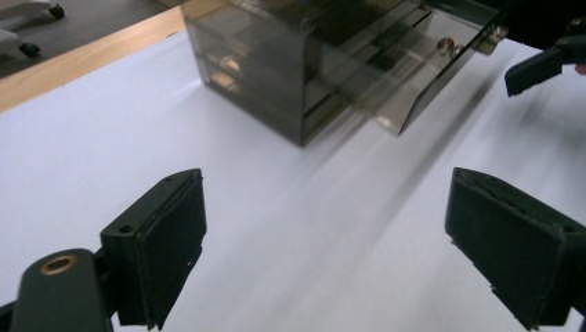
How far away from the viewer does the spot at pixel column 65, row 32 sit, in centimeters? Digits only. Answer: 128.4
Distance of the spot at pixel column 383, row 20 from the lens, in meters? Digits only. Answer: 0.230
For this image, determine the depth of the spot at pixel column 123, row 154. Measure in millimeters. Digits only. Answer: 252
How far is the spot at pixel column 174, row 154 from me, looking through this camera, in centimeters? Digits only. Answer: 25.2
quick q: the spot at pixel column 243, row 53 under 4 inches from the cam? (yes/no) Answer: no
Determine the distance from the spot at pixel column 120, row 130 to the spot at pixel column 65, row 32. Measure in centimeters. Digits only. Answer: 142.0
